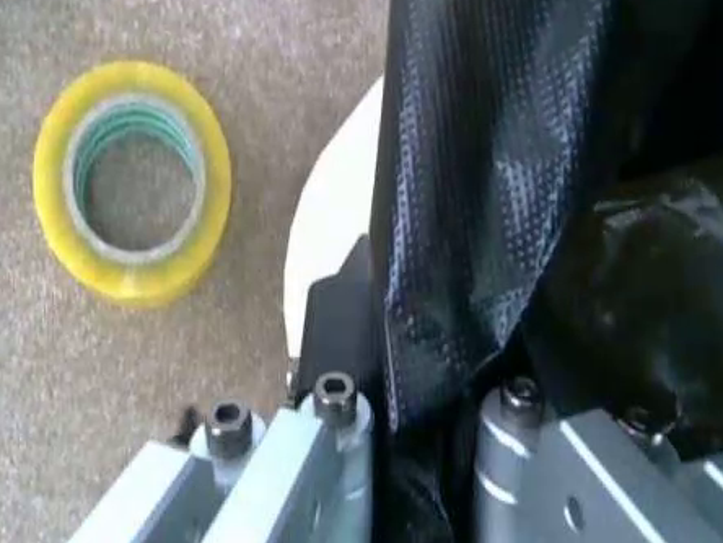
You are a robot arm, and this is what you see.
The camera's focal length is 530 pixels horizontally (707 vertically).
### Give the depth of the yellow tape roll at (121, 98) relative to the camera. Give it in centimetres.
Around 35.8 centimetres.

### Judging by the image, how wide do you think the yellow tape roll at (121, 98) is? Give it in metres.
Around 0.125 metres.

